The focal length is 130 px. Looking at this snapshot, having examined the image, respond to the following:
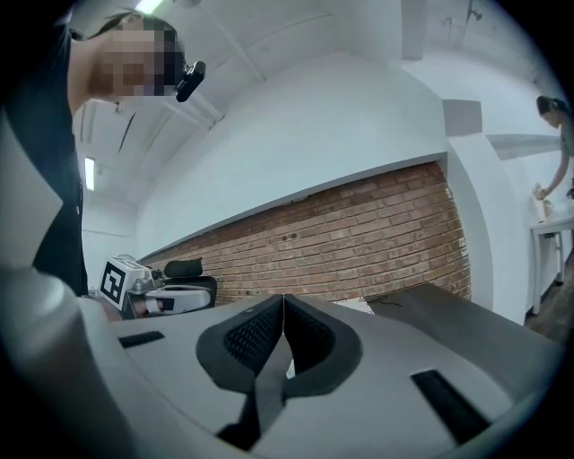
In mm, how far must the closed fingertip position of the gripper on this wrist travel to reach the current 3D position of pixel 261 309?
26

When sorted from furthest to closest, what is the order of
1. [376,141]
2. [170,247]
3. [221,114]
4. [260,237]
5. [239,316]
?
[170,247] > [221,114] > [260,237] > [376,141] > [239,316]

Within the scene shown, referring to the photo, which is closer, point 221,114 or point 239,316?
point 239,316

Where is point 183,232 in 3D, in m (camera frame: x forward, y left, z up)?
(1.268, 1.122, -0.055)

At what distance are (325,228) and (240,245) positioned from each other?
68.0 centimetres

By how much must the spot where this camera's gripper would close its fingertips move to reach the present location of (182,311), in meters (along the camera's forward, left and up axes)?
(0.050, 0.151, -0.075)

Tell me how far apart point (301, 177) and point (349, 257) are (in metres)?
0.545

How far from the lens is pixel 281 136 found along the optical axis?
87.5cm

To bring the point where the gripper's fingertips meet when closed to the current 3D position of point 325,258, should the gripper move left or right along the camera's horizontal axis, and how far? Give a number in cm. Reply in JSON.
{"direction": "right", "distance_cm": 24.2}

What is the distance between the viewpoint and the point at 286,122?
87.8cm

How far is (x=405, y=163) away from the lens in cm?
57.1

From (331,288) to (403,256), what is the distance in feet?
1.486

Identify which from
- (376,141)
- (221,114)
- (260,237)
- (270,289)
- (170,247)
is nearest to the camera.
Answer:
(376,141)

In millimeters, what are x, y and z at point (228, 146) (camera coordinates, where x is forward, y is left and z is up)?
(1125, 556, 778)

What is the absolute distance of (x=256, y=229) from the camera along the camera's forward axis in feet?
3.376

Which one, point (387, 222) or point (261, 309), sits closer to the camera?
point (261, 309)

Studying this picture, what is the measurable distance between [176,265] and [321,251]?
3.632 ft

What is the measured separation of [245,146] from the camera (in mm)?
1016

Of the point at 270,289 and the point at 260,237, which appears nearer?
the point at 270,289

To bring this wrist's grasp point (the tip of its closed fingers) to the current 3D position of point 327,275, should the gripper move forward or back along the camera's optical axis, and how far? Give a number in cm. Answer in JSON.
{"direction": "forward", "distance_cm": 66.3}

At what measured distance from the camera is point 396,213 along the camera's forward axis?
2.126ft

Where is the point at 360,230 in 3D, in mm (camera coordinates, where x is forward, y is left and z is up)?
(728, -429, -19)

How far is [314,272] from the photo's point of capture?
2.644ft

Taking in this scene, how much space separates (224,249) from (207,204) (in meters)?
0.437

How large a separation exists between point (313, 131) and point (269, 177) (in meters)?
0.429

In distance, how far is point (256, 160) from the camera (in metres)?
0.934

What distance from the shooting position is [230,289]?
107.0cm
